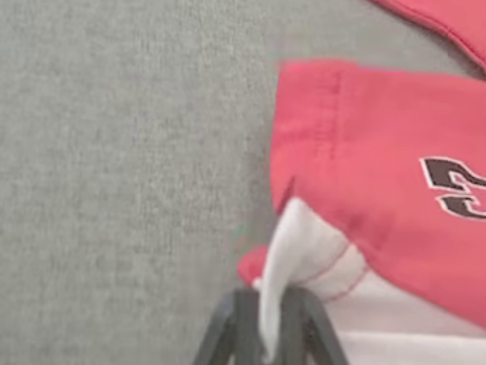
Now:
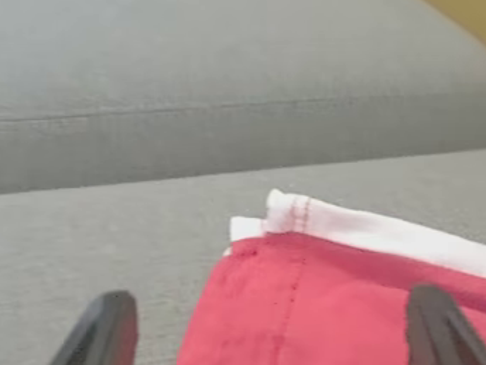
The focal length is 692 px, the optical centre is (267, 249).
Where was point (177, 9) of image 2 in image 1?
out of view
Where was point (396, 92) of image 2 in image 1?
out of view
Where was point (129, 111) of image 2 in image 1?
out of view
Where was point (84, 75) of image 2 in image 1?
out of view
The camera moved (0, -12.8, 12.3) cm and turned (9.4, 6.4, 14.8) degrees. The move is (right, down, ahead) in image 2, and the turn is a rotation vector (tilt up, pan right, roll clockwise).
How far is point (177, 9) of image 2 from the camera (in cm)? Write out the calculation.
Match in image 1: out of view, so can't triangulate
Depth by eye ≈ 54.3 cm
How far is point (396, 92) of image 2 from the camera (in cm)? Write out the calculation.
Match in image 1: out of view, so can't triangulate
Depth by eye ≈ 54.5 cm
